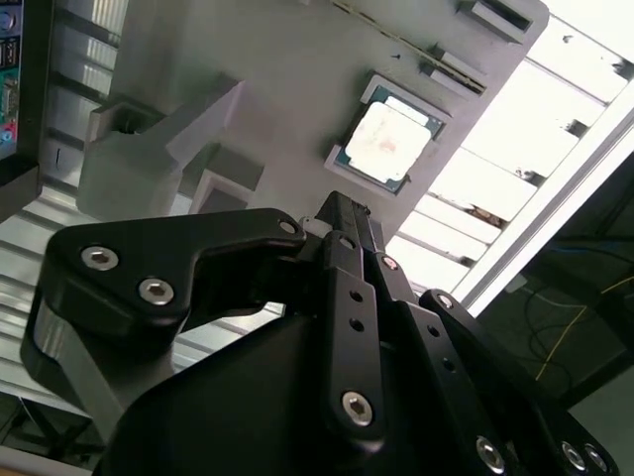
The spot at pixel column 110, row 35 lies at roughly 9 inches from the camera.
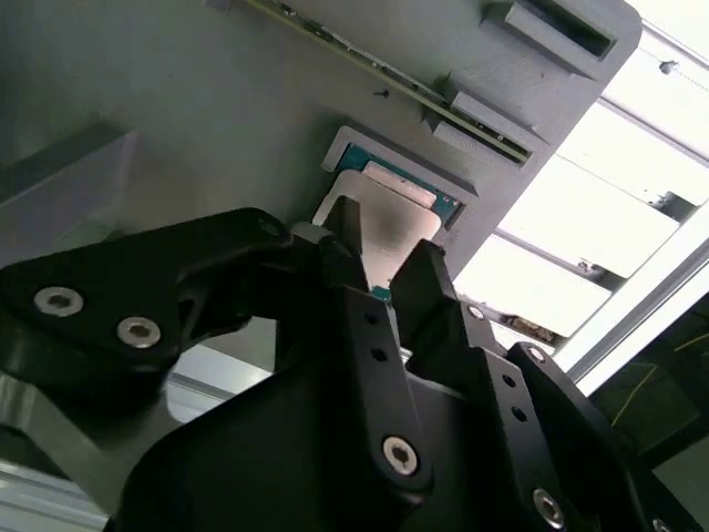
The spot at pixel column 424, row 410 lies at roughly 3 inches from the camera.
